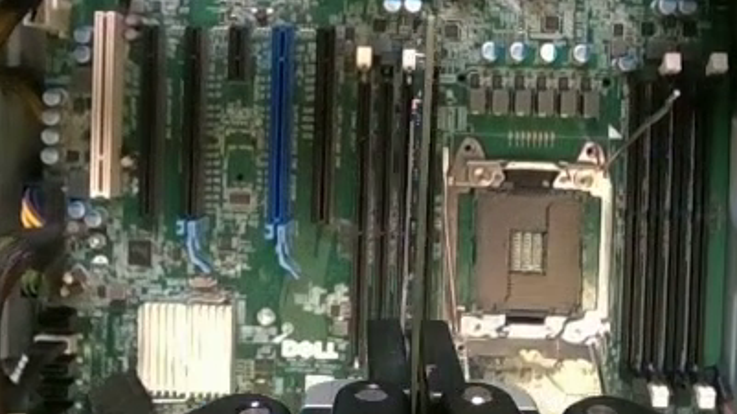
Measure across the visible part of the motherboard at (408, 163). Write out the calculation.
Real size ≈ 32.1 cm
Opposite edges: (39, 174), (723, 154)
Size in pixels = sqrt((723 - 39)^2 + (174 - 154)^2) = 684 px
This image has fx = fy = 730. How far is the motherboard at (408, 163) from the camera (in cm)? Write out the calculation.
Distance from the camera = focal length * real size / size in pixels = 730 * 32.1 / 684 = 34.3 cm
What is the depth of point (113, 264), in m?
0.346
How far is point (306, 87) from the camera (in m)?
0.342
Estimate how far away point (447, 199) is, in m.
0.336
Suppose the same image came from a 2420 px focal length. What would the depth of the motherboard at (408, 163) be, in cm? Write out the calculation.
Distance from the camera = focal length * real size / size in pixels = 2420 * 32.1 / 684 = 113.6 cm
